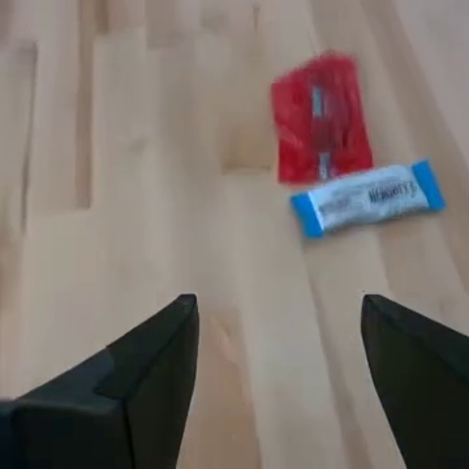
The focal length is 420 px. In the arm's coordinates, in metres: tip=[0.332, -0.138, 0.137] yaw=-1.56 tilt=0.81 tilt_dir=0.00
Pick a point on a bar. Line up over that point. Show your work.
Bar: at (368, 197)
Going straight down, the gripper lands at: (260, 384)
Gap right in the image ≈ 0.069 m
Gap up in the image ≈ 0.108 m
Image right, in the arm's axes = (cos(yaw), sin(yaw)) = (cos(-1.56), sin(-1.56)) = (0.011, -1.000)
Image up, in the arm's axes = (-sin(yaw), cos(yaw)) = (1.000, 0.011)
Move = gap right · image right + gap up · image up = 0.069 · (0.011, -1.000) + 0.108 · (1.000, 0.011) = (0.109, -0.068) m
Target = tip + move = (0.332, -0.138) + (0.109, -0.068) = (0.441, -0.206) m
Distance to move = √(0.109² + (-0.068)²) = 0.128 m
Already lined up (within 0.02 m)? 0.128 ≥ 0.02, so no
